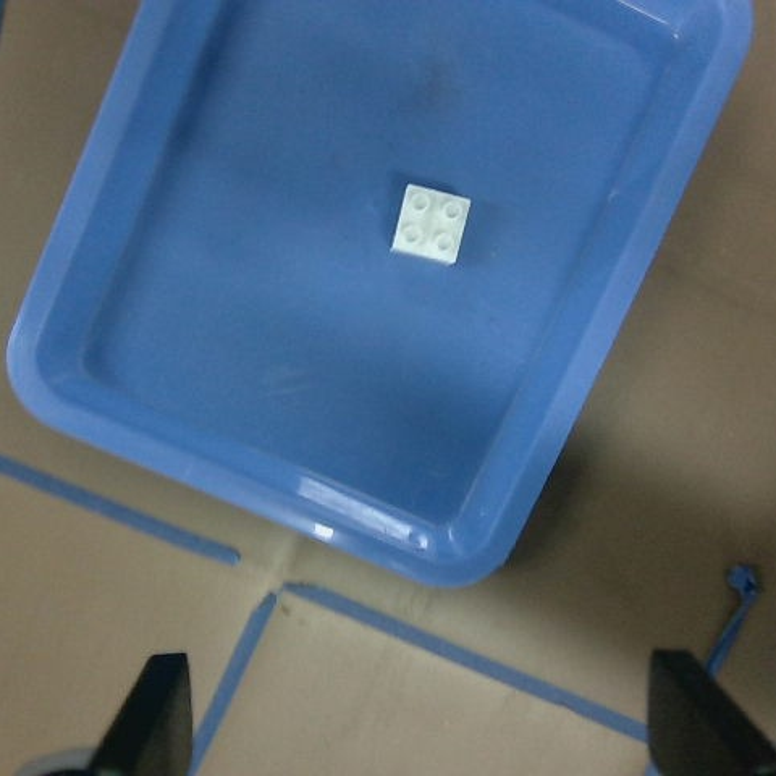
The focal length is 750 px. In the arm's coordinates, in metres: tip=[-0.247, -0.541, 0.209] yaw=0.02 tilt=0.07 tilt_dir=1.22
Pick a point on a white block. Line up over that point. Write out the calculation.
White block: at (430, 225)
Going straight down, the gripper lands at: (381, 476)
Offset right in the picture ≈ 0.026 m
Offset up in the picture ≈ 0.128 m
Picture right, in the arm's axes = (cos(yaw), sin(yaw)) = (cos(0.02), sin(0.02)) = (1.000, 0.020)
Picture up, in the arm's axes = (-sin(yaw), cos(yaw)) = (-0.020, 1.000)
Move = offset right · picture right + offset up · picture up = 0.026 · (1.000, 0.020) + 0.128 · (-0.020, 1.000) = (0.023, 0.129) m
Target = tip + move = (-0.247, -0.541) + (0.023, 0.129) = (-0.224, -0.412) m
Distance to move = √(0.023² + 0.129²) = 0.131 m
Already lined up (within 0.02 m)? 0.131 ≥ 0.02, so no
